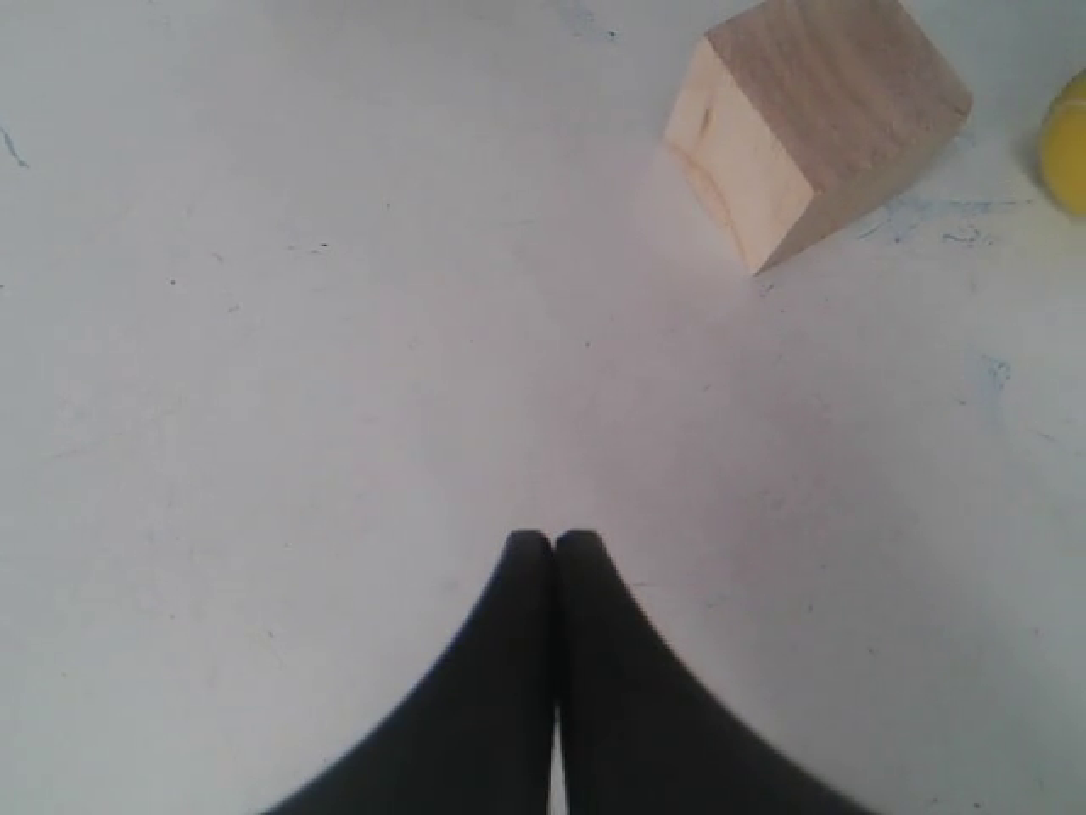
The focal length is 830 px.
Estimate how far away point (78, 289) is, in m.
0.280
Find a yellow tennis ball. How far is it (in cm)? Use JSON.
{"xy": [1064, 126], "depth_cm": 27.8}
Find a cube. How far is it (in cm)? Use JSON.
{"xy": [817, 106], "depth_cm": 23.9}
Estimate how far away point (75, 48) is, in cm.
30.5
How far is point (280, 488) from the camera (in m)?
0.264
